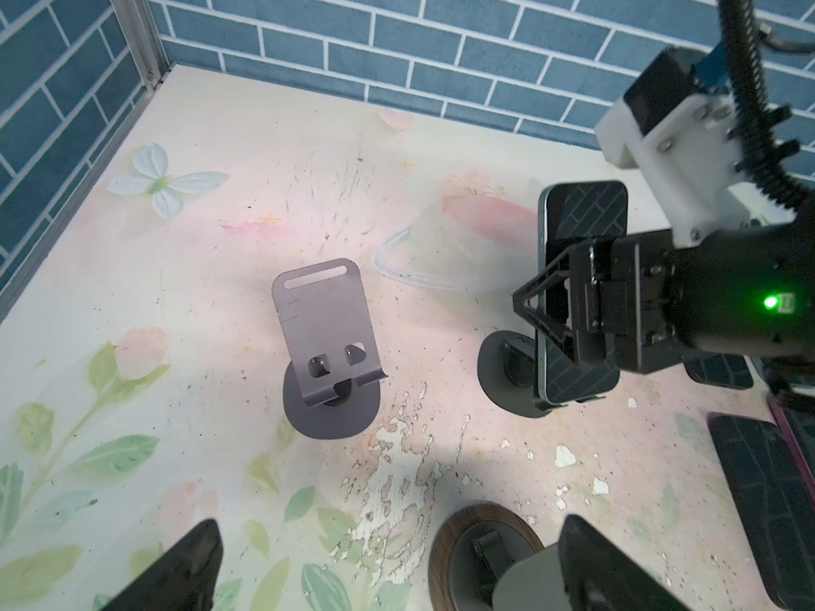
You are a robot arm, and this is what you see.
From the end effector fingertips to the grey stand at x=331, y=387 it is 15.2 cm.
